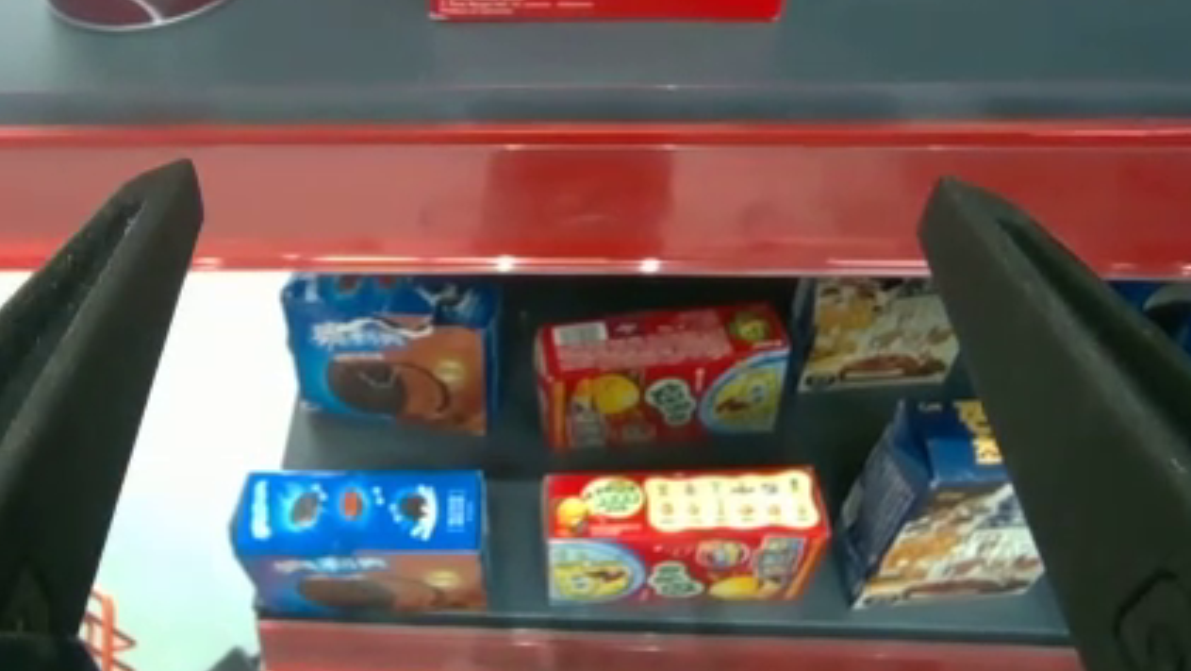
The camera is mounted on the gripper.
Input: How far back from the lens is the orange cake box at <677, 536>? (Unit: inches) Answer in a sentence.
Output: Relative to the camera, the orange cake box at <677, 536> sits at a depth of 19.5 in.
